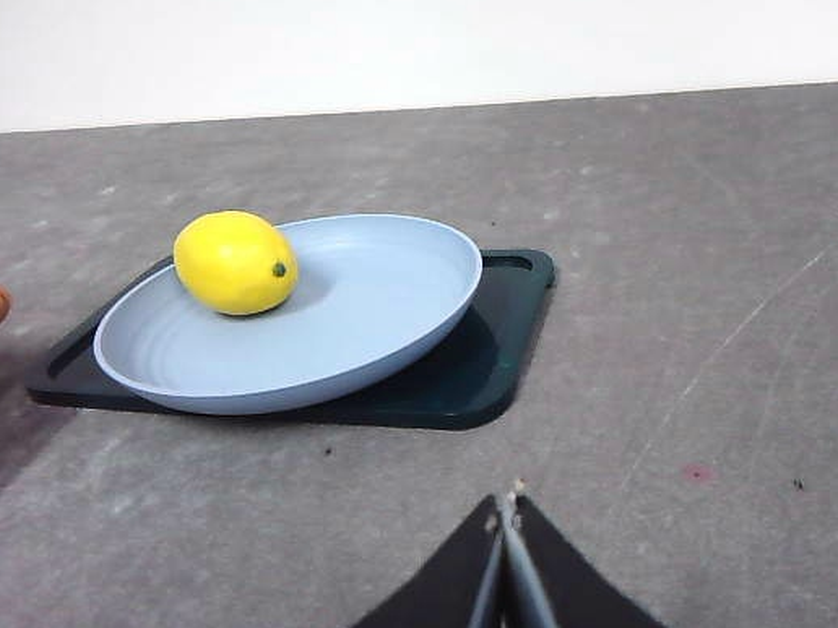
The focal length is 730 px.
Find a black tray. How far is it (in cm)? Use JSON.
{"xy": [462, 383], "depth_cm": 34.5}
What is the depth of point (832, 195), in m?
0.477
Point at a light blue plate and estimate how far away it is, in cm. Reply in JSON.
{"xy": [388, 281], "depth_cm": 42.6}
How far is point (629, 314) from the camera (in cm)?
39.0
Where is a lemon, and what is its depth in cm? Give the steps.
Position in the image: (234, 260)
Opposite edges: (174, 262), (296, 262)
Size in the image = 296 - 174 = 122 px
Actual size ≈ 6.4 cm
Depth = focal length * actual size / size in the image = 730 * 6.4 / 122 = 38.3 cm
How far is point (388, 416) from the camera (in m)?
0.333
